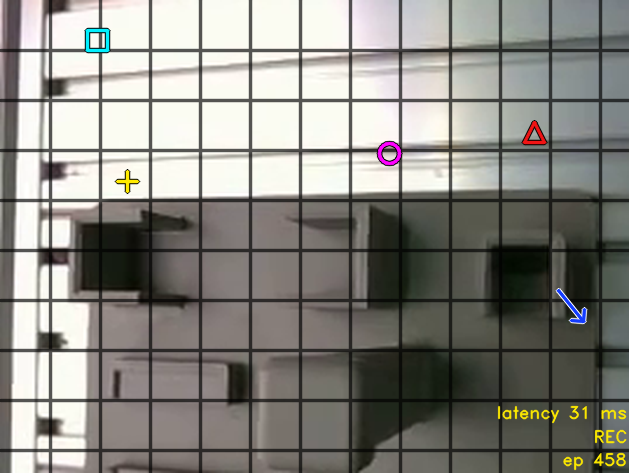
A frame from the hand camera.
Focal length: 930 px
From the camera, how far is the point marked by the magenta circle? Looks like 36.0 centimetres.
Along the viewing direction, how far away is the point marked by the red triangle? The point marked by the red triangle sits about 34.2 centimetres away.
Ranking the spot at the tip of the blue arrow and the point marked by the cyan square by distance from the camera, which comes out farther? The point marked by the cyan square is more distant.
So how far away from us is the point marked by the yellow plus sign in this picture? Roughly 39.8 centimetres.
